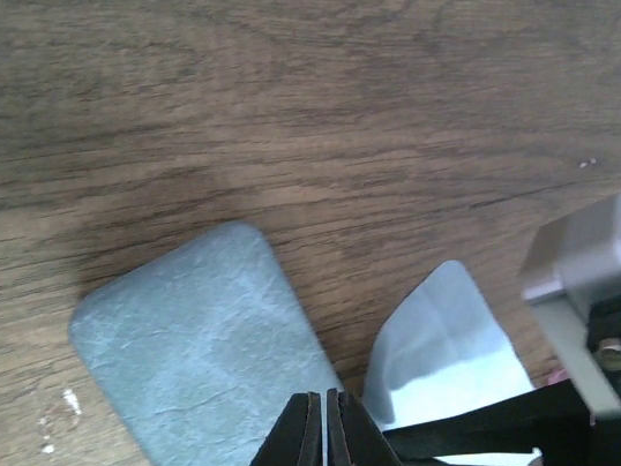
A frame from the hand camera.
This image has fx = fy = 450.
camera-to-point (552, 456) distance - 13.8 centimetres
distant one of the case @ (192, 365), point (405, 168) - point (405, 168)
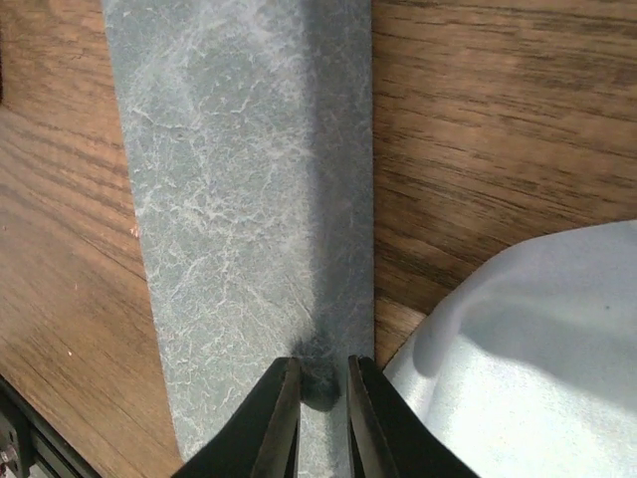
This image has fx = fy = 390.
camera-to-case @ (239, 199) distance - 9.1 centimetres
